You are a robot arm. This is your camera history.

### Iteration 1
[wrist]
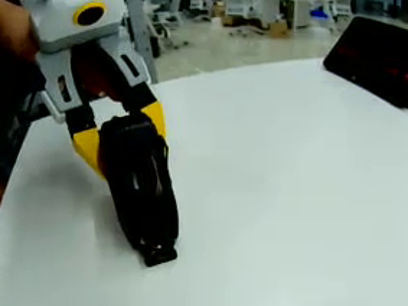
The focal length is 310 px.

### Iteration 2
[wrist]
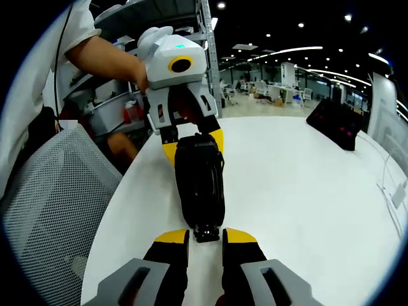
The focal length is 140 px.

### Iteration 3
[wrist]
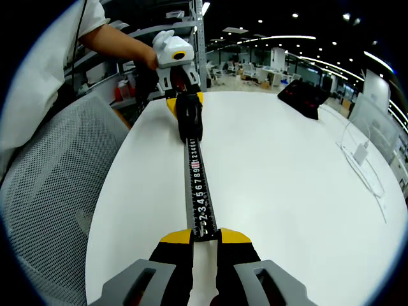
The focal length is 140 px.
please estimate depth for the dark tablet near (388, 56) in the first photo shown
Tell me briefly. Approximately 453 mm.
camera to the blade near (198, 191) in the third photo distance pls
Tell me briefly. Somewhere near 156 mm.
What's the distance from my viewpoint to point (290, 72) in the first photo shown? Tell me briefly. Roughly 561 mm from the viewpoint.
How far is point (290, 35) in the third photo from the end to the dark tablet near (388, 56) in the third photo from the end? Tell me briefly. Just about 4004 mm.
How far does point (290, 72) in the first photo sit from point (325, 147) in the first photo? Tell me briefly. Straight line: 282 mm.
